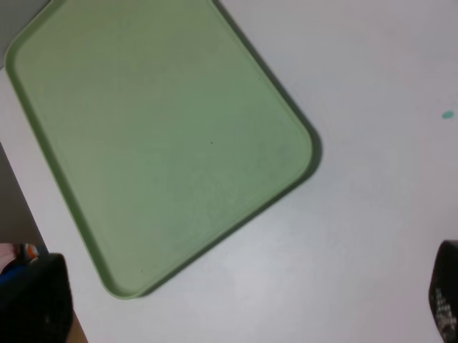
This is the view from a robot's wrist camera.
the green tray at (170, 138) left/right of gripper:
Left.
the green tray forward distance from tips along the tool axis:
13 in.
